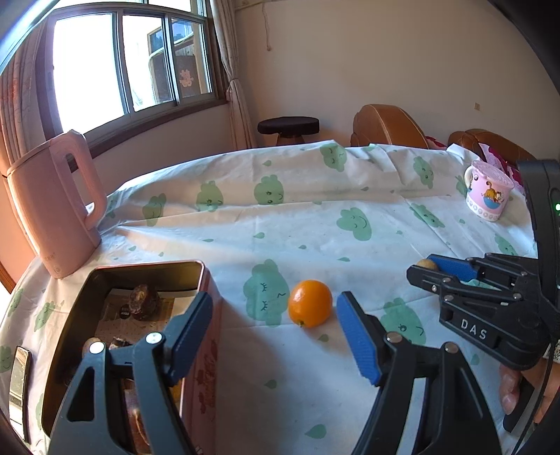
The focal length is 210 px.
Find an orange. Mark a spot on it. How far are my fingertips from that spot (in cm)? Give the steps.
Where the fingertips would meet: pixel (273, 295), depth: about 13.1 cm
Orange: pixel (310, 302), depth: about 15.4 cm
Ahead = object depth - fingertip depth = 15.4 - 13.1 = 2.3 cm
Right of the fingertips: about 2.7 cm
Down from the fingertips: about 1.3 cm
Straight-line distance = sqrt(ahead^2 + right^2 + down^2) = sqrt(2.3^2 + 2.7^2 + 1.3^2) = 3.8 cm
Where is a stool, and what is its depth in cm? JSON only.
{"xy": [288, 127], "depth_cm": 173.1}
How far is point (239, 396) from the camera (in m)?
0.123
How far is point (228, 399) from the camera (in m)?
0.121
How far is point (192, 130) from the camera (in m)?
1.494
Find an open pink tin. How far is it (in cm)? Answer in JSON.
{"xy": [201, 280], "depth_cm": 15.4}
